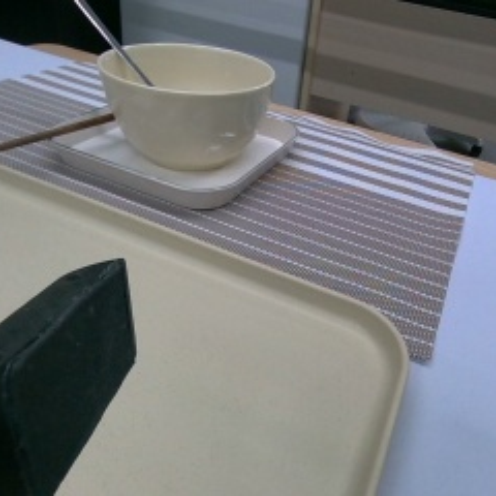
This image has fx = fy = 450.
[request] Could you tell me the width of the cream bowl in inches?
[reply] 4.0 inches
[request] please estimate depth for the placemat
In inches, please.
[reply] 11.9 inches
[request] Which sits in front relative to the camera, the cream bowl or the metal spoon?
[reply] the cream bowl
